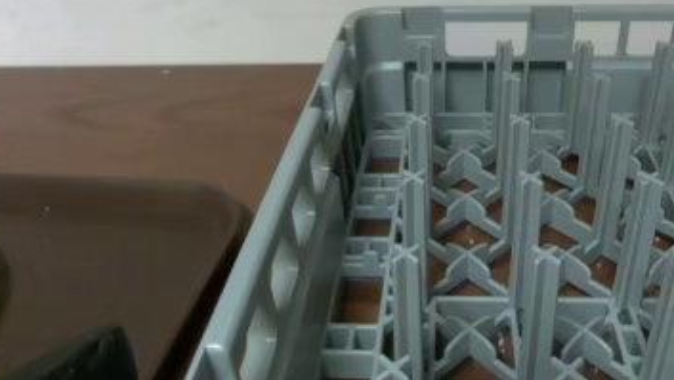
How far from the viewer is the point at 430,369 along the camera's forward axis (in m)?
0.284

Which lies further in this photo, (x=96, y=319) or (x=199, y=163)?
(x=199, y=163)

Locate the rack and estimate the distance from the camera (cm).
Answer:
(587, 287), 31.8 cm

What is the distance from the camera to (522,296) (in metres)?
0.307

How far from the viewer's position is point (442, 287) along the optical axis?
329 millimetres

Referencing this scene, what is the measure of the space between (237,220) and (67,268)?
99 millimetres

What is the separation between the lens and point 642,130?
1.406ft

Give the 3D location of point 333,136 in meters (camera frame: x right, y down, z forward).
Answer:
(-0.001, -0.031, 0.355)

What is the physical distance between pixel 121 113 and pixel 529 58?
34.8 cm

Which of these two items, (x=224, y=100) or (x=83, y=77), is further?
(x=83, y=77)

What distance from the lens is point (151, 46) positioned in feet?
2.088

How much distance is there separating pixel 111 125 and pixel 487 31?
320 mm

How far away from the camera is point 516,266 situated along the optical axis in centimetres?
29.7

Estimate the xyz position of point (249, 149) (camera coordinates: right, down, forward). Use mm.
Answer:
(-65, -32, 491)

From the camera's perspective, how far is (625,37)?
429mm

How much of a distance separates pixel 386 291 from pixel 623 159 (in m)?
0.145

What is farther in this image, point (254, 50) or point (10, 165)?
point (254, 50)

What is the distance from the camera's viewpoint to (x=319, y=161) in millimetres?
332
